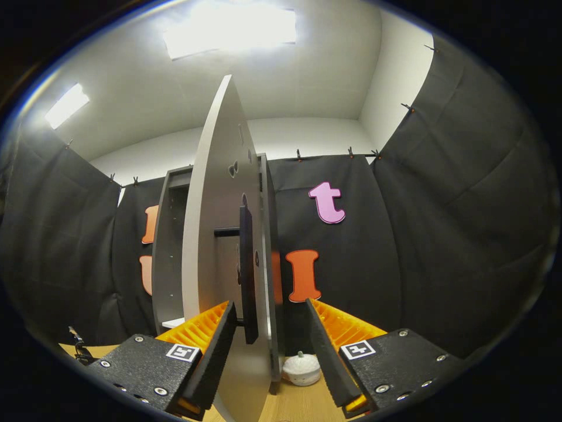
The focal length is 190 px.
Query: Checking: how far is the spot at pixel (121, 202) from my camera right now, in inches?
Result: Somewhere near 38.4 in.
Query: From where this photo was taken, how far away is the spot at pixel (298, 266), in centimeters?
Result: Maybe 76.5 cm.
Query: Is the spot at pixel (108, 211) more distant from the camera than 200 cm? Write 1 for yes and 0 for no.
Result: 0
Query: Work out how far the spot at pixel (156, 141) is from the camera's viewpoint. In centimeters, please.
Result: About 161.5 cm from the camera.
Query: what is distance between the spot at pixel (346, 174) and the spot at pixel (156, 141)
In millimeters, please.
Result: Roughly 1951 mm.
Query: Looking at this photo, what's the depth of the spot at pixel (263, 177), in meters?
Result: Estimated at 0.486 m.
